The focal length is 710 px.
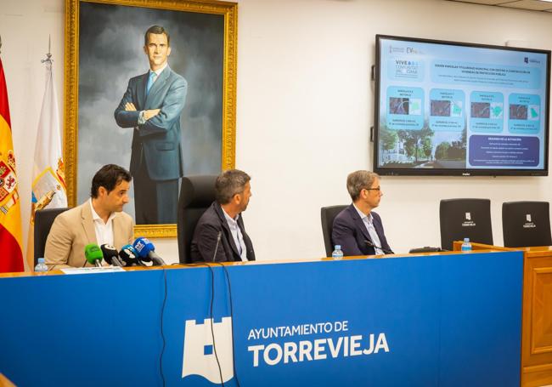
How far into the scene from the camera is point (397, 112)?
5.88 meters

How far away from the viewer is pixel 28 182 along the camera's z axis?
4691 millimetres

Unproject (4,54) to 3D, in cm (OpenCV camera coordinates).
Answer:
(-177, -90, 461)

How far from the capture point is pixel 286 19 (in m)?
5.51

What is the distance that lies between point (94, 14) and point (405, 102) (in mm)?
2608

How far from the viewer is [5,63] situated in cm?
461

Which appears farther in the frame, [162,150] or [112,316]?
[162,150]

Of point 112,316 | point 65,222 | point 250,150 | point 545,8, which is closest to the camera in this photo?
point 112,316

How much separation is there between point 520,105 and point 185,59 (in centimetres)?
315

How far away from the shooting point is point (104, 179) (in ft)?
11.3

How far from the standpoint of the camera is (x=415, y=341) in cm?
336

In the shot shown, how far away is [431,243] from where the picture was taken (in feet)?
20.4

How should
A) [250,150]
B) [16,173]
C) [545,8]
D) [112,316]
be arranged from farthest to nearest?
[545,8], [250,150], [16,173], [112,316]

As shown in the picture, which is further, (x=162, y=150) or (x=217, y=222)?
(x=162, y=150)

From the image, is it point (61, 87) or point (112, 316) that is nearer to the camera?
point (112, 316)

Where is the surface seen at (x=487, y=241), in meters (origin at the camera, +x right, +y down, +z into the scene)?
(1.46, 0.33, 4.88)

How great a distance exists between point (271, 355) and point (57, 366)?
2.95ft

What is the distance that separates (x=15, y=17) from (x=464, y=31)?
3.74m

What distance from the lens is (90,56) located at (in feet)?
15.8

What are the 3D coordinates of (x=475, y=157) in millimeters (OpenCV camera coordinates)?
(1760, -315, 6230)

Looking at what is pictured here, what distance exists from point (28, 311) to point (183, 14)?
121 inches

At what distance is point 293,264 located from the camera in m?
3.07

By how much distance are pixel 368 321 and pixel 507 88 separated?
383cm
